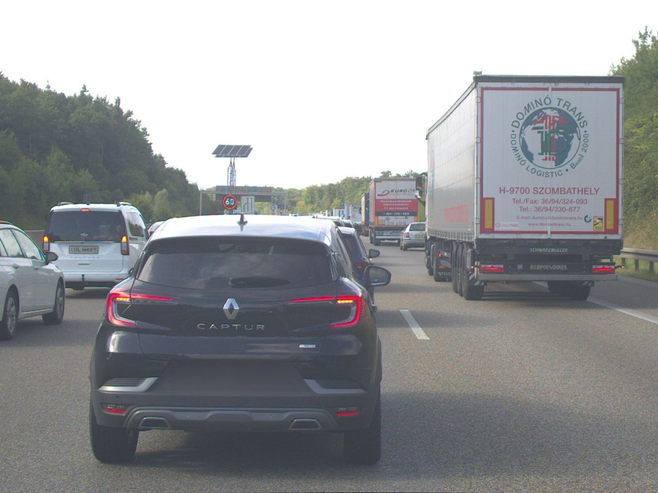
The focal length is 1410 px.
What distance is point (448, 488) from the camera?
27.0 feet

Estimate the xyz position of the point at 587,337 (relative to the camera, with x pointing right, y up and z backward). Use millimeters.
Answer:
(3390, -1191, -18406)

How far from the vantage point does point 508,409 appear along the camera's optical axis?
455 inches

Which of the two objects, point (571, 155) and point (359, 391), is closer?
point (359, 391)

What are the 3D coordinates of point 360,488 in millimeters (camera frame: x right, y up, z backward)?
(181, -1382, -8092)

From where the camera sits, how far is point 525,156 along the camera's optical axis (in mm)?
23841

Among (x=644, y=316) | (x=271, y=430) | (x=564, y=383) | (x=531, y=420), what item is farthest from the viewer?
(x=644, y=316)

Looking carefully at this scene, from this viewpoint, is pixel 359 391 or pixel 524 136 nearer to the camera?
pixel 359 391

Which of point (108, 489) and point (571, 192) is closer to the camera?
point (108, 489)

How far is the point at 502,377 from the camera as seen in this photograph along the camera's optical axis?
13889mm

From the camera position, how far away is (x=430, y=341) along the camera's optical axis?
17.8 metres

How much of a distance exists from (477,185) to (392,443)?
55.6 feet

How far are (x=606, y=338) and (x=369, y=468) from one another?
35.0 feet

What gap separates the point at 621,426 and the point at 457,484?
2743 millimetres

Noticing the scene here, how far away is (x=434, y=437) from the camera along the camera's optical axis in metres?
10.1

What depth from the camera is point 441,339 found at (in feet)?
58.9

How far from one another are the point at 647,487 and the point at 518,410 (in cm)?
327

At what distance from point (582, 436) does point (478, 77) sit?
14.3 m

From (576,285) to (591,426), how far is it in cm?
1758

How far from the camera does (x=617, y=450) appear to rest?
9546 mm

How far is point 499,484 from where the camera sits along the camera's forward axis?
832cm

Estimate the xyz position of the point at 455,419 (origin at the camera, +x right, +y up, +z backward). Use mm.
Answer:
(979, -1334, -10923)

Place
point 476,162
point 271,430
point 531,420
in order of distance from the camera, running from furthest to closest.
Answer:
point 476,162 > point 531,420 > point 271,430
